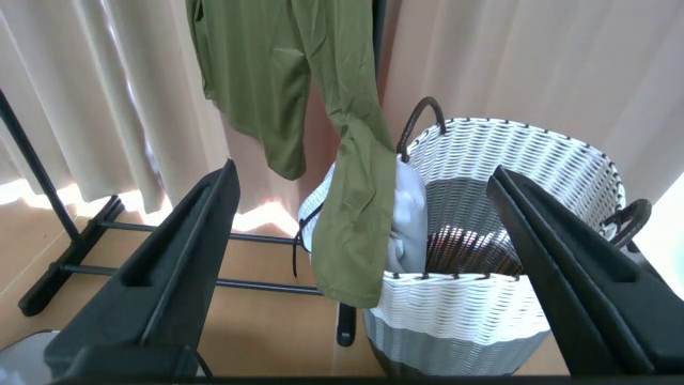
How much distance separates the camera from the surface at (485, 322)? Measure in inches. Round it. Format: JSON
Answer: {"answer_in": 16}
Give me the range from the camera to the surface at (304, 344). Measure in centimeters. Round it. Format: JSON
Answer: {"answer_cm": 75}
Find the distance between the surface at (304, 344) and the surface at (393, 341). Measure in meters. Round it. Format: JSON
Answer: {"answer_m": 0.29}
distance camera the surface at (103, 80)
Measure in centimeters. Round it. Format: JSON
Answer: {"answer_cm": 77}
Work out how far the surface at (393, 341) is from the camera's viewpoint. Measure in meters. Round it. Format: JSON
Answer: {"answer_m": 0.52}
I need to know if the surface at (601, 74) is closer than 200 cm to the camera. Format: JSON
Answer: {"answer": true}
